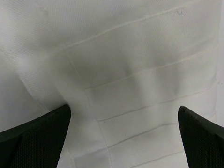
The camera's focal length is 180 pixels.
Give me the range from the camera to the cloth seen at 140,68. Measure in millimeters.
Approx. 159 millimetres

Give me the range from the camera to pixel 158,29. Measure in millimeters.
Approx. 147 millimetres

Give me the range from the camera to pixel 31,107. Measure in millimeters.
Approx. 151 millimetres

Give me the range from the camera to pixel 119,70. Measure in millimeters.
Approx. 154 millimetres

Give me the range from the camera to pixel 111,106. Measure in millimeters.
Approx. 168 millimetres

Give me the range from the camera to pixel 165,58. Measure in millimeters.
Approx. 161 millimetres

Give me the range from the camera to pixel 25,96. Measure in millimeters.
Approx. 145 millimetres

Check whether the distance from the camera to pixel 120,97 is below 69 millimetres. (yes/no)
No

